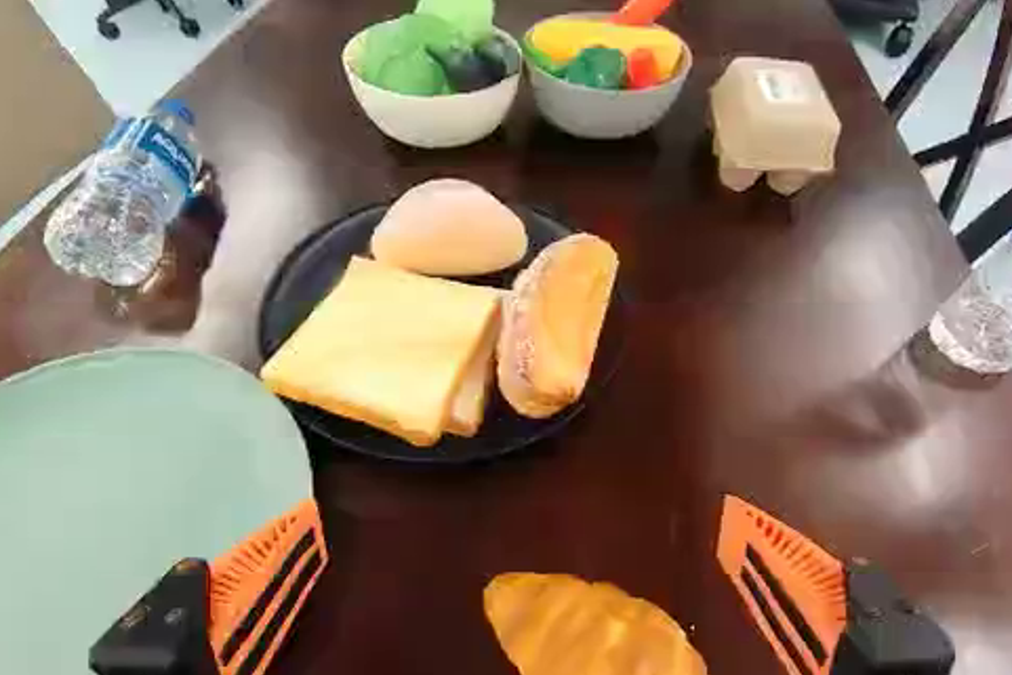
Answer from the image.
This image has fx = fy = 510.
Question: Which has the larger depth value, the dark table or the grey bowl at (600, 108)?
Answer: the grey bowl

Question: open gripper how much for the small egg carton?
Answer: about 0.109 m

Question: ok so the cream bowl at (432, 118) and the pale round bun, which one is further away from the camera in this shot
Answer: the cream bowl

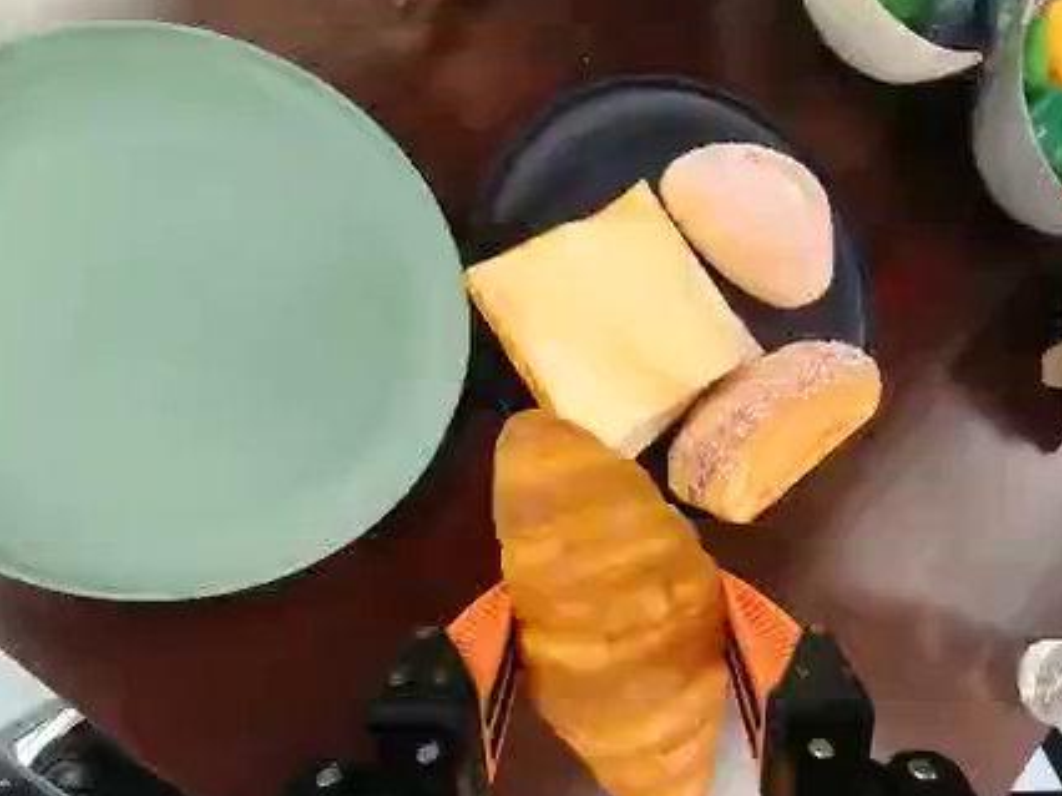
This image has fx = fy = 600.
Question: Which has the larger depth value, the black plate at (562, 158) or the croissant?
Answer: the black plate

Question: ok so the pale roll and the empty plate at (138, 308), which one is further away from the camera in this shot
Answer: the pale roll

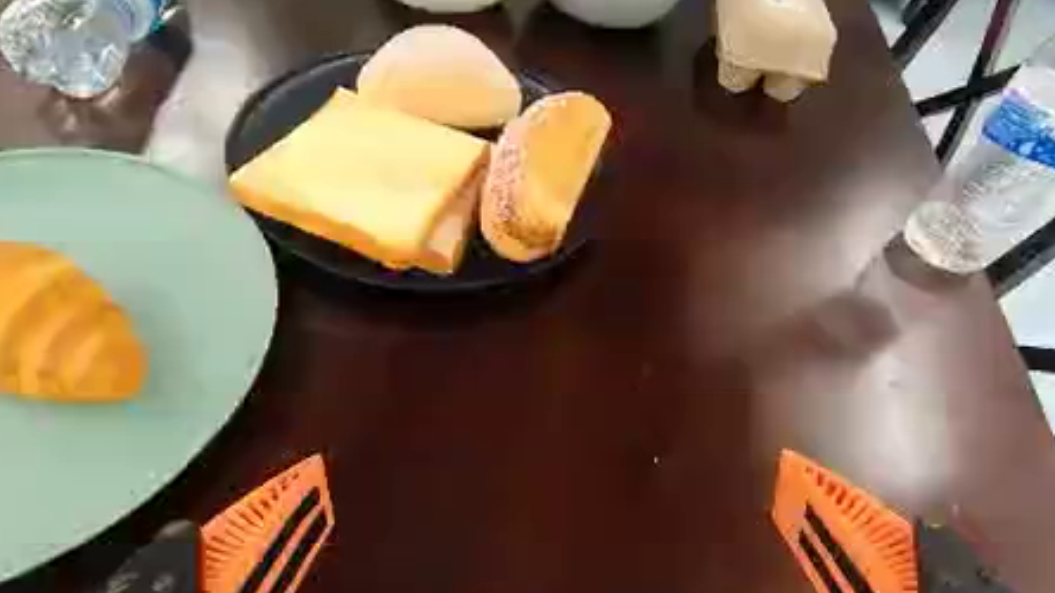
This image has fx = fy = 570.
Question: Which has the larger depth value, the round black plate at (337, 250) or the small egg carton?
Answer: the small egg carton

Question: ok so the dark wooden table and the round bun, which one is further away from the camera in this shot
Answer: the round bun

